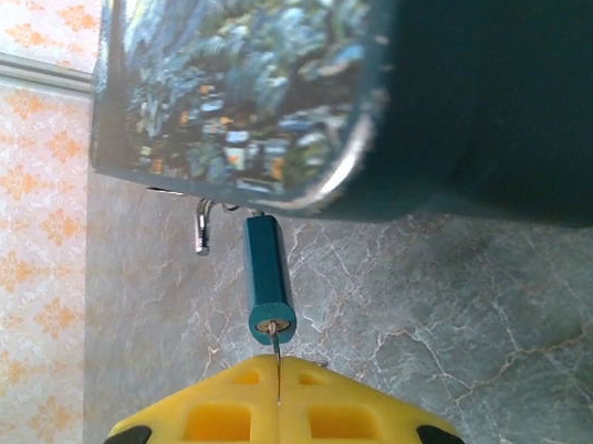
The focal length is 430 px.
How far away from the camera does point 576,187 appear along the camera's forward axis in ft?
0.234

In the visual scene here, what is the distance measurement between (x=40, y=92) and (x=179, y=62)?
77.7 cm

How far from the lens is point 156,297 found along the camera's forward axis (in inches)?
13.18

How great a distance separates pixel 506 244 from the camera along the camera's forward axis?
0.350 ft

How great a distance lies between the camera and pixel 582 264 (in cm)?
9.3

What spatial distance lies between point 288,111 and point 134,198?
0.389 meters

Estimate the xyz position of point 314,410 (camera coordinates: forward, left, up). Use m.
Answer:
(0.071, -0.003, -0.031)

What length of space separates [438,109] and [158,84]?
75 millimetres

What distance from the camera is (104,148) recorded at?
0.512 feet

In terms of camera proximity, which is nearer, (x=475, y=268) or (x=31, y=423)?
(x=475, y=268)

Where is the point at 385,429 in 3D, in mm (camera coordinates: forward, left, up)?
(65, -13, -31)

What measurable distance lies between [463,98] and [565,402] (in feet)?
0.264

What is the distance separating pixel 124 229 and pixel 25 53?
45.6 cm

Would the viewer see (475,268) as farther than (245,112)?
Yes

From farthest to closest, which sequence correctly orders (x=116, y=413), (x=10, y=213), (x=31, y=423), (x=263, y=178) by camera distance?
(x=10, y=213) > (x=31, y=423) > (x=116, y=413) > (x=263, y=178)

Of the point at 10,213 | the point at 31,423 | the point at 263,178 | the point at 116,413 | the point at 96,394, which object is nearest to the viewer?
the point at 263,178

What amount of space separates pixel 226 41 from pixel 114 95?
9.0 centimetres

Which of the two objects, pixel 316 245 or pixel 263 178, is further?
pixel 316 245

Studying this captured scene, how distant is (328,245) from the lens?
16.4 cm

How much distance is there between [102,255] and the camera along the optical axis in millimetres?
525

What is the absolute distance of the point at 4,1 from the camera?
578 millimetres

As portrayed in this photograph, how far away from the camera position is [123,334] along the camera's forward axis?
41.6 centimetres

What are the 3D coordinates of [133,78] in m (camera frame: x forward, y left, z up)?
(0.121, 0.047, 0.041)
